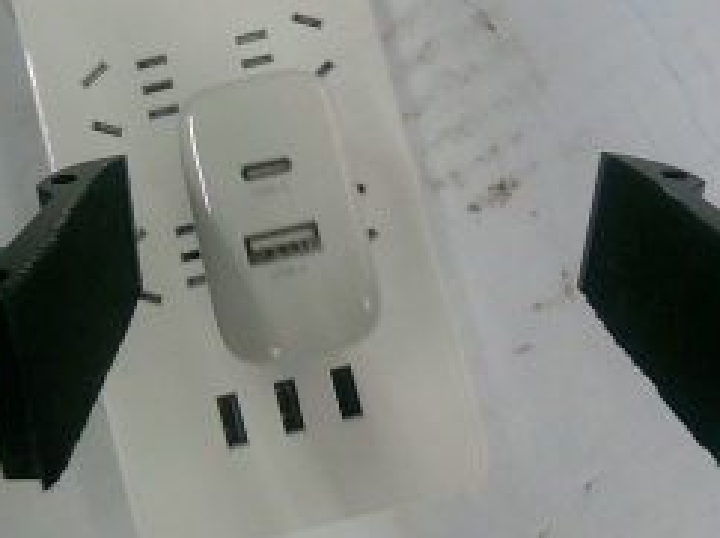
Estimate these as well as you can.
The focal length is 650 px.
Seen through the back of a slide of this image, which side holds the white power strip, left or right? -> Right.
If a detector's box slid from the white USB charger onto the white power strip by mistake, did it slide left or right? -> Left.
